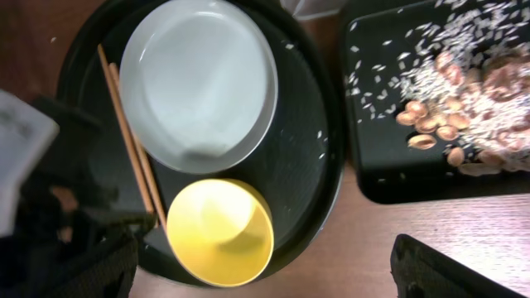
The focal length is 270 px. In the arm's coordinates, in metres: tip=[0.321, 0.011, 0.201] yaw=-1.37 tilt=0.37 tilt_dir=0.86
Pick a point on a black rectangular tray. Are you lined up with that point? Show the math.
Black rectangular tray: pixel (403, 174)
Going straight down, the gripper lands at: (306, 154)
Error right in the image ≈ 0.099 m
Error up in the image ≈ -0.016 m
Image right, in the arm's axes = (cos(yaw), sin(yaw)) = (cos(-1.37), sin(-1.37)) = (0.199, -0.980)
Image up, in the arm's axes = (-sin(yaw), cos(yaw)) = (0.980, 0.199)
Move = error right × image right + error up × image up = 0.099 × (0.199, -0.980) + (-0.016) × (0.980, 0.199) = (0.004, -0.100) m
New position = tip + move = (0.321, 0.011) + (0.004, -0.100) = (0.325, -0.089) m
Length of the move = √(0.004² + (-0.100)²) = 0.100 m
Lined up (within 0.02 m)? 0.100 ≥ 0.02, so no
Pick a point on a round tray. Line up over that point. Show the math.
Round tray: pixel (291, 169)
Going straight down, the gripper lands at: (306, 154)
Error right in the image ≈ -0.016 m
Error up in the image ≈ -0.017 m
Image right, in the arm's axes = (cos(yaw), sin(yaw)) = (cos(-1.37), sin(-1.37)) = (0.199, -0.980)
Image up, in the arm's axes = (-sin(yaw), cos(yaw)) = (0.980, 0.199)
Move = error right × image right + error up × image up = -0.016 × (0.199, -0.980) + (-0.017) × (0.980, 0.199) = (-0.020, 0.012) m
New position = tip + move = (0.321, 0.011) + (-0.020, 0.012) = (0.301, 0.023) m
Length of the move = √((-0.020)² + 0.012²) = 0.023 m
Lined up before the move (within 0.02 m)? 0.023 ≥ 0.02, so no
